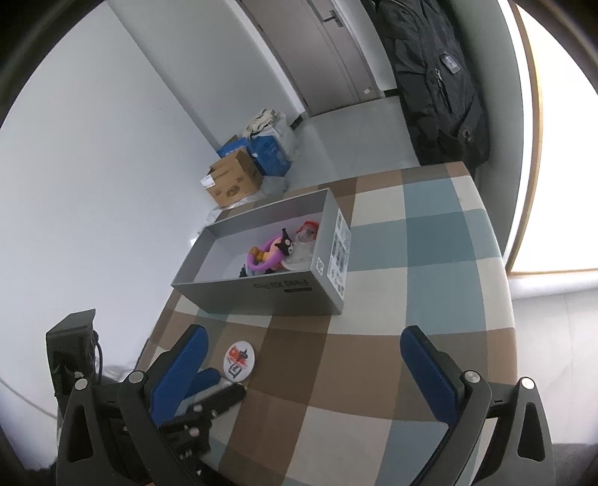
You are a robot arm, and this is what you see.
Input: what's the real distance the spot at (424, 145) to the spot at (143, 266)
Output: 115.9 cm or so.
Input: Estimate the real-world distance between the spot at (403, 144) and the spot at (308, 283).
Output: 128.9 cm
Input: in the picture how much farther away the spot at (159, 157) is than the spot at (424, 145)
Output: My estimate is 54.7 cm.
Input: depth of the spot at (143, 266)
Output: It's roughly 89.2 cm from the lens.
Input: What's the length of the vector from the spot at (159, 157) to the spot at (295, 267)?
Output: ~116.2 cm
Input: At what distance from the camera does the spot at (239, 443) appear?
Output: It's 14.3 cm away.
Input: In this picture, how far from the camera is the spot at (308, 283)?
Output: 15.9 cm.
